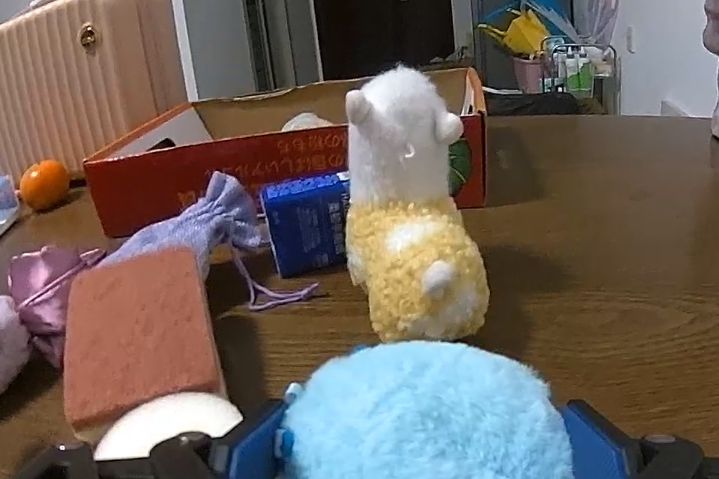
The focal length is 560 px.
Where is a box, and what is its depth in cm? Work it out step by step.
Pixel: (307, 212)
Opposite edges: (303, 178), (319, 269)
Size in the image = sqrt((319 - 303)^2 + (269 - 178)^2) = 92 px
Real size ≈ 5.6 cm
Depth = focal length * real size / size in the image = 560 * 5.6 / 92 = 34.1 cm
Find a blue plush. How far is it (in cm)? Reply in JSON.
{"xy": [423, 452], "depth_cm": 11.4}
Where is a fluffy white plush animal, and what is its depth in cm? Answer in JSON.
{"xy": [415, 259], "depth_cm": 22.9}
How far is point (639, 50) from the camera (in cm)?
160.5
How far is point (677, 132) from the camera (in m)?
0.558
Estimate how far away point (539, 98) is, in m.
1.218
